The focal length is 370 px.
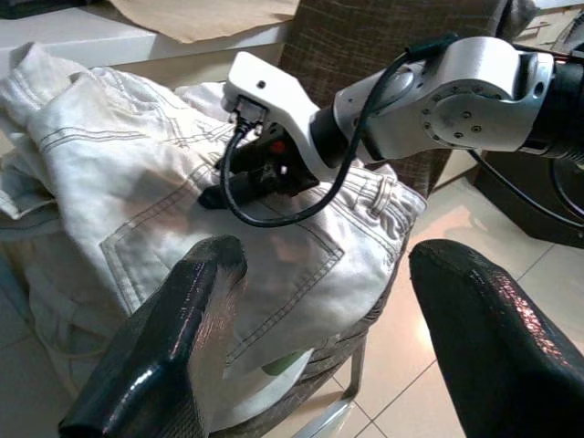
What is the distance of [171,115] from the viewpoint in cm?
39.4

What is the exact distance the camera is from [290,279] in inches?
11.25

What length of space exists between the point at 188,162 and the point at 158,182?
0.04 meters

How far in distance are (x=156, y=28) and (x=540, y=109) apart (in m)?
0.56

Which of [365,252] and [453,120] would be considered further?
[365,252]

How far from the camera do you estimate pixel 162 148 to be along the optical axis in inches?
12.98

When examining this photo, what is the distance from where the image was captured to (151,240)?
265 millimetres

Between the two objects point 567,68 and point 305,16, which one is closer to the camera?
point 567,68

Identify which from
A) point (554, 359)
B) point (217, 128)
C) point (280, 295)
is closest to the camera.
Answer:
point (554, 359)

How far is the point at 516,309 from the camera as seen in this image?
6.4 cm

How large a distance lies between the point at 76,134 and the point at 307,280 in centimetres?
20.8

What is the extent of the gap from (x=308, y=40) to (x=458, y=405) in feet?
2.21

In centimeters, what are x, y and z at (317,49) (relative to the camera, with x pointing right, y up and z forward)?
(3.8, 29.4, 64.7)

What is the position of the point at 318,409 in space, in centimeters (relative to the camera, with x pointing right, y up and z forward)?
(5.5, -44.4, 86.2)

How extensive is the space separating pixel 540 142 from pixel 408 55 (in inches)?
3.75

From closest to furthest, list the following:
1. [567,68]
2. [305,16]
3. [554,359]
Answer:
1. [554,359]
2. [567,68]
3. [305,16]

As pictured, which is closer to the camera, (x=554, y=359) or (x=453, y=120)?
(x=554, y=359)

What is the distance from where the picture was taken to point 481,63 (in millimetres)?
205

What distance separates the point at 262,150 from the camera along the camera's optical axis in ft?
0.91

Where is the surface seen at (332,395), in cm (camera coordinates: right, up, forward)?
(8.9, -42.1, 88.1)

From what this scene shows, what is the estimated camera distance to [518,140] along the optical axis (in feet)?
0.73

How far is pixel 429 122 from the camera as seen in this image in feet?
0.76

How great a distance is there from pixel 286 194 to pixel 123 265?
128 millimetres
